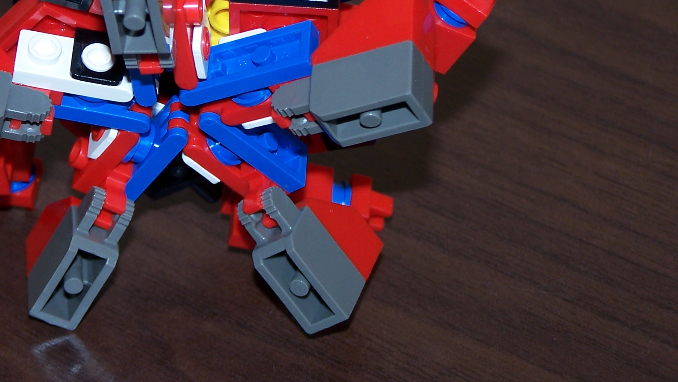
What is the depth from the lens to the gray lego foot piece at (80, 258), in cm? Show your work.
Opposite edges: (126, 200), (50, 324)
Actual span parallel to the image plane ~ 2.3 cm
Span in the image = sqrt((126 - 50)**2 + (324 - 200)**2) = 145 px
Focal length ~ 2600 px
Depth = focal length * actual span / span in the image = 2600 * 2.3 / 145 = 41.2 cm
